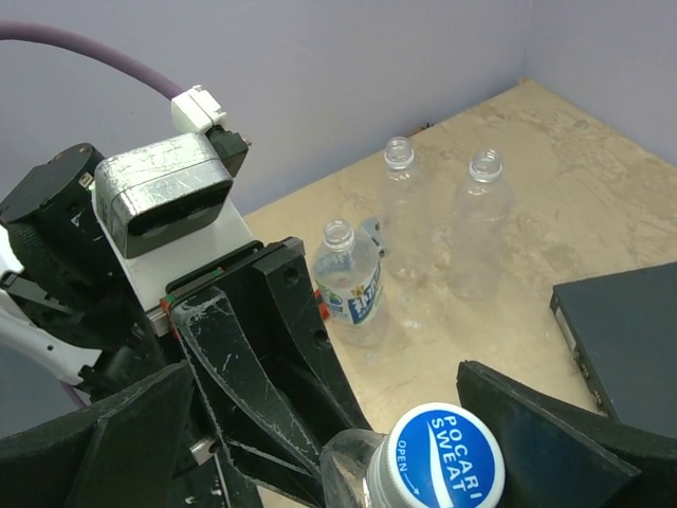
<question>Estimate depth: the blue-and-white bottle cap. (Unit: m) Digits only.</question>
<answer>0.110</answer>
<question>open gripper how much for the labelled bottle seen at (x=483, y=196)? (Unit: m) Digits only.</question>
<answer>0.058</answer>
<question>Along the viewing direction, how far away is the labelled bottle seen at (x=483, y=196)? (Unit: m) Digits only.</question>
<answer>0.471</answer>
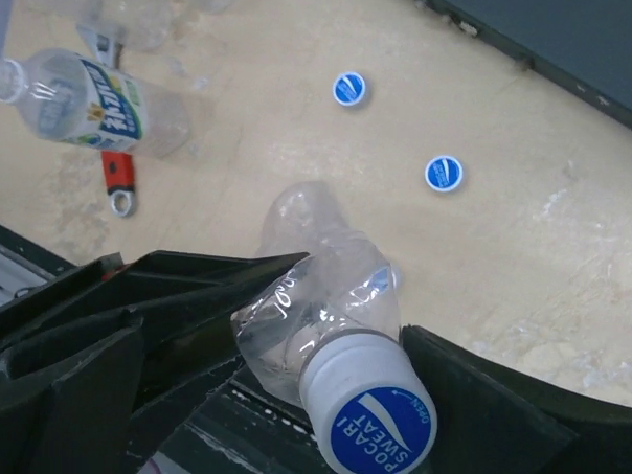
<question>Estimate depth: the blue cap seen at (x=445, y=173). (Unit: m) Digits only.</question>
<answer>0.364</answer>
<question>open gripper how much for the blue cap seen at (x=445, y=173)? (Unit: m) Digits only.</question>
<answer>0.028</answer>
<question>Along the viewing direction, how far away is the red-handled wrench? (Unit: m) Digits only.</question>
<answer>0.520</answer>
